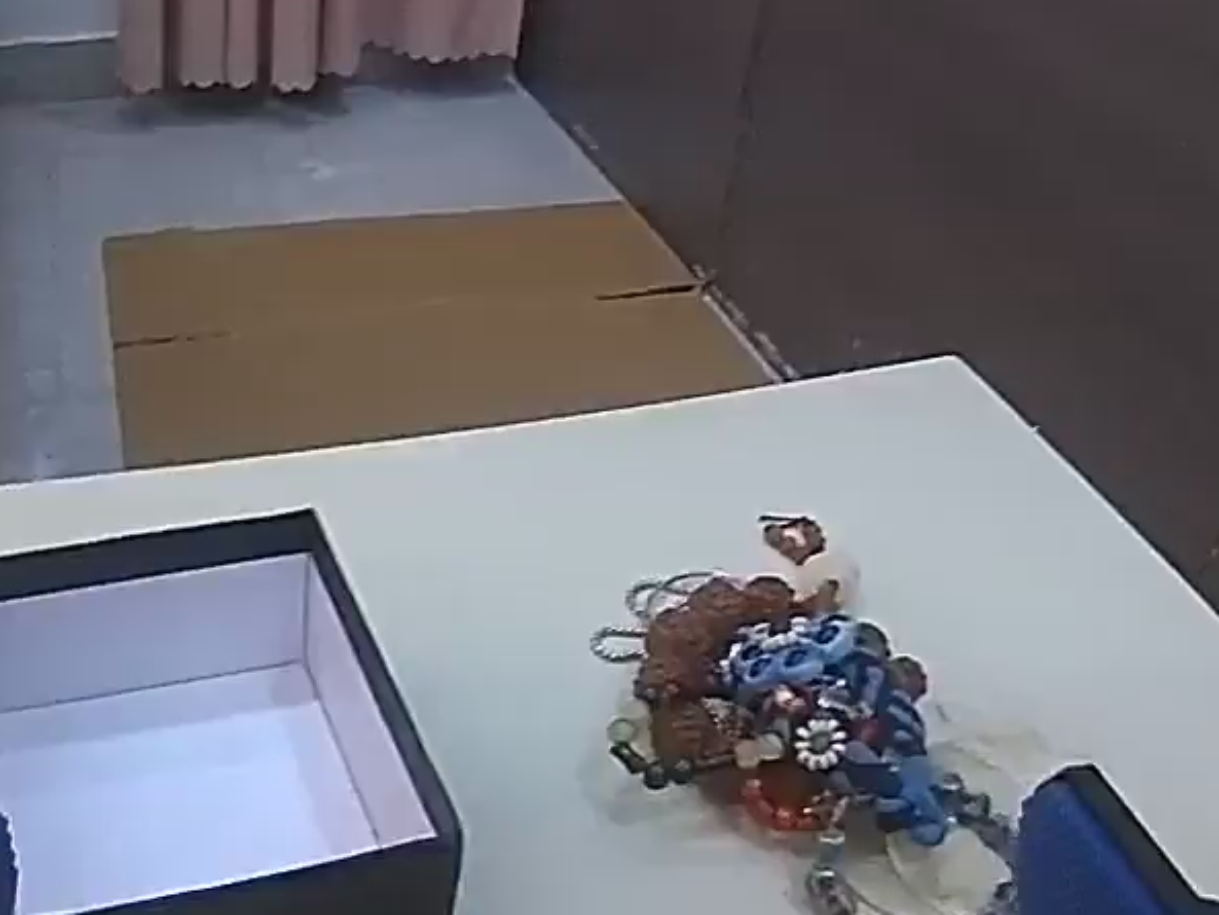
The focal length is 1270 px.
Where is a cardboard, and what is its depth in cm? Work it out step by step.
Location: (327, 334)
Endpoints: (114, 354), (698, 286)
Span in pixels = √((698 − 114)² + (354 − 286)²) = 588 px
True span ≈ 69.8 cm
Distance = focal length × true span / span in pixels = 1270 × 69.8 / 588 = 150.8 cm
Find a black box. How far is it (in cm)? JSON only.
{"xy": [202, 759], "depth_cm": 34.6}
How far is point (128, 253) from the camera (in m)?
1.491
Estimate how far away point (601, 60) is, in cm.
173.4
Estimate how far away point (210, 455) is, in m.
1.193
